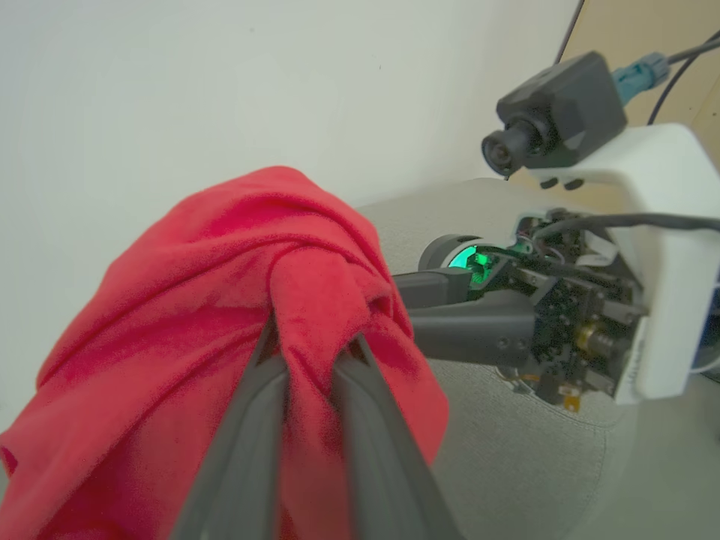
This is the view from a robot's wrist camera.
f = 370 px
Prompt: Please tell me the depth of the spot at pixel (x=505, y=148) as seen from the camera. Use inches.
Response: 5.5

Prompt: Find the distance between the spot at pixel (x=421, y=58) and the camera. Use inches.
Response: 33.0

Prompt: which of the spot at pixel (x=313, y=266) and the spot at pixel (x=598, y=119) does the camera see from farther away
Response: spot at pixel (x=598, y=119)

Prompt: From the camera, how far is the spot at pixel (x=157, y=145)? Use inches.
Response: 17.9

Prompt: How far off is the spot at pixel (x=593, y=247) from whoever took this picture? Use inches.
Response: 5.4

